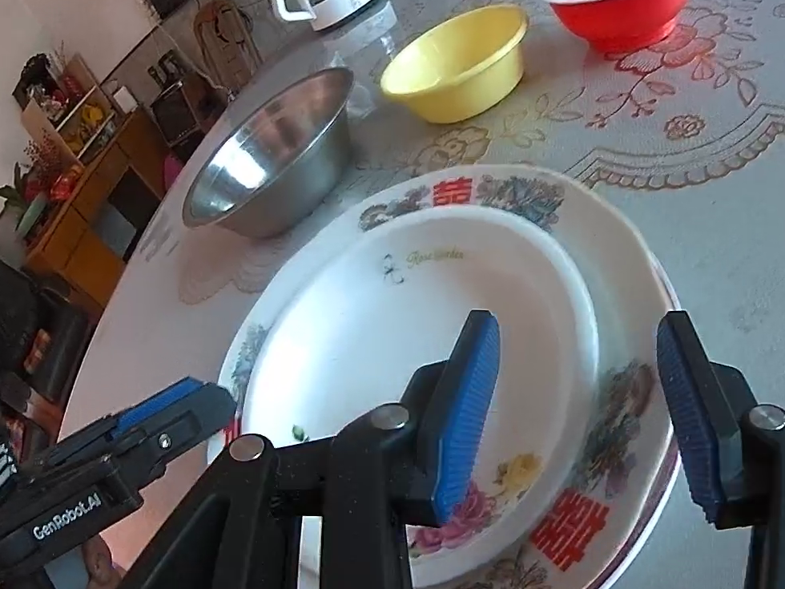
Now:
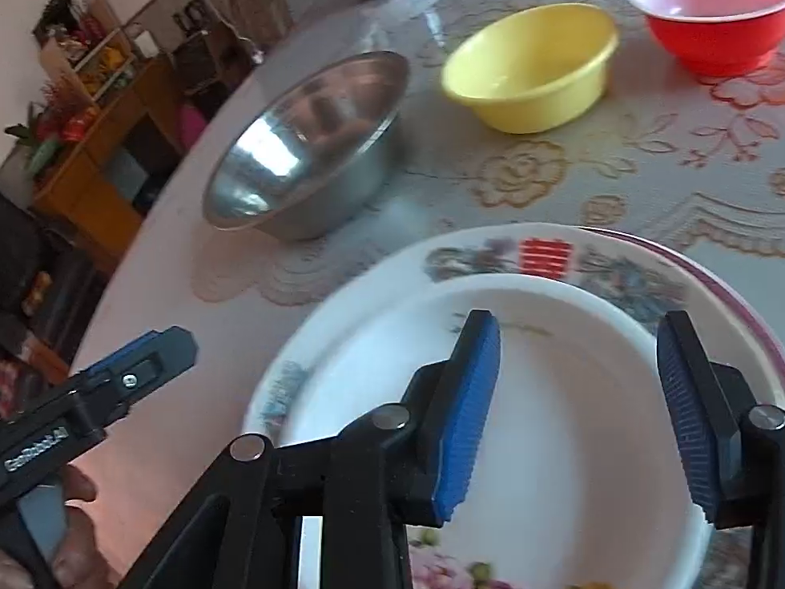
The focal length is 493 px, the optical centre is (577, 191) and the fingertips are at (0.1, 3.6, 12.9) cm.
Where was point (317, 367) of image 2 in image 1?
[274, 324]
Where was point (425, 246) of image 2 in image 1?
[359, 207]
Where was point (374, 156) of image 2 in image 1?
[326, 153]
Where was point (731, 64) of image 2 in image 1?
[633, 38]
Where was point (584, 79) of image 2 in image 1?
[499, 65]
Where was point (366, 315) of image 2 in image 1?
[312, 272]
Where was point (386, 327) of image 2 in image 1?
[328, 278]
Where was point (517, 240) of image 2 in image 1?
[430, 187]
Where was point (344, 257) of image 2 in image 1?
[304, 245]
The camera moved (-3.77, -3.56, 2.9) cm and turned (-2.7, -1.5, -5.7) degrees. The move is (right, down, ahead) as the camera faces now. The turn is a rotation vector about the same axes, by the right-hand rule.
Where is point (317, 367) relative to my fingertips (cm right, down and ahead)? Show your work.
Same point in image 1: (274, 324)
Lens distortion: too large to triangulate
Depth ≈ 17.3 cm
Right of the camera ≈ -10.7 cm
Down from the camera ≈ 7.2 cm
From the fingertips = (right, down, depth) − fingertips = (-10.7, 7.2, 17.3) − (0.1, 3.6, 12.9) = (-10.8, 3.6, 4.4) cm
Between the fingers? no
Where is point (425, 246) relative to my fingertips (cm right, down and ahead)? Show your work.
Same point in image 1: (359, 207)
Lens distortion: small
With the camera's turn undone = (359, 207) rotated by (2.7, 1.5, 5.7) degrees = (375, 163)
Shift in y = 163 − 246 = -83 px
Pixels from centre = 163 − 191 = -28 px
Depth = (focal length × move down − pixels from centre × move ahead) ÷ shift = (493 × (-3.56) − (-28) × 2.9) ÷ (-83) = (-1755.08 − (-81.2)) ÷ (-83) = -1673.88 ÷ (-83) = 20.2 cm
Right of the camera ≈ -6.4 cm
Down from the camera ≈ 2.3 cm
From the fingertips = (right, down, depth) − fingertips = (-6.4, 2.3, 20.2) − (0.1, 3.6, 12.9) = (-6.5, -1.3, 7.3) cm
Between the fingers? no
